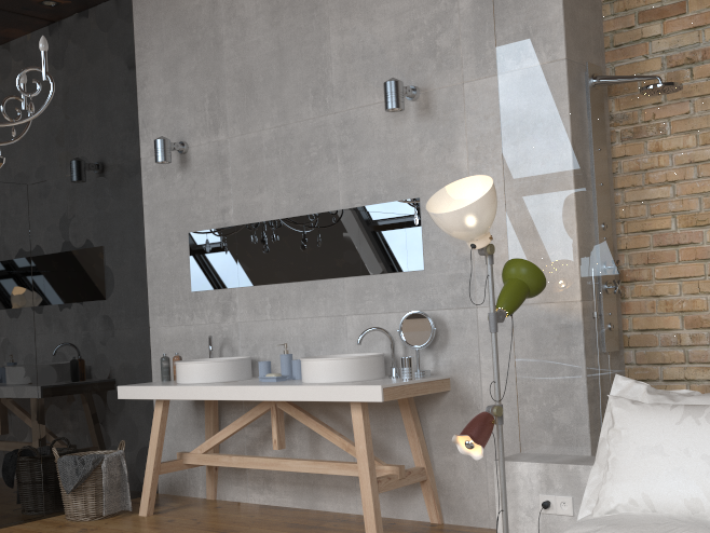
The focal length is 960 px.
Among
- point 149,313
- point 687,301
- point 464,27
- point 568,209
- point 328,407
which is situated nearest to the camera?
point 687,301

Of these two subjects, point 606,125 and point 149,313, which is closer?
point 606,125

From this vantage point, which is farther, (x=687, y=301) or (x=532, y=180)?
(x=532, y=180)

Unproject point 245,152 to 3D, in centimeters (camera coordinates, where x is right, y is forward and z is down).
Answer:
(-66, 584, -69)

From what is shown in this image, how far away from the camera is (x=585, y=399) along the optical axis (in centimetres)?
368

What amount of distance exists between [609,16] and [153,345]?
3893mm

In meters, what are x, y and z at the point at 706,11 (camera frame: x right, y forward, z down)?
(1.25, 3.39, -0.91)

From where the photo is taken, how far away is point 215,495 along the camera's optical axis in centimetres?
599

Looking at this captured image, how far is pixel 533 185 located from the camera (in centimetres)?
384

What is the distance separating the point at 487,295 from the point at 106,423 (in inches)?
109

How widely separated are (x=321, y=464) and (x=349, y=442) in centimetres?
23

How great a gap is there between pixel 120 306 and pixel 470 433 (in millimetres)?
3486

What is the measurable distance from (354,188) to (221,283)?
119cm

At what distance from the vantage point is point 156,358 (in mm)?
6382

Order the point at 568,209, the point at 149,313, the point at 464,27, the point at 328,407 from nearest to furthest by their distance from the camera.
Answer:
the point at 568,209 → the point at 464,27 → the point at 328,407 → the point at 149,313

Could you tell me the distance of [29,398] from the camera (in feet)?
18.8

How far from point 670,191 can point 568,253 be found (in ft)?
1.54

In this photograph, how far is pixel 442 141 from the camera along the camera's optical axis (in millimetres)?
4899

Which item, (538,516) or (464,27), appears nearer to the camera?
(538,516)

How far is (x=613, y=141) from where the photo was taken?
3616 millimetres

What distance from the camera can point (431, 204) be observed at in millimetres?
3515

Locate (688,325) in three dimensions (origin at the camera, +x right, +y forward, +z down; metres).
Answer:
(1.21, 3.42, 0.21)

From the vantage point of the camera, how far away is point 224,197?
5.95 m
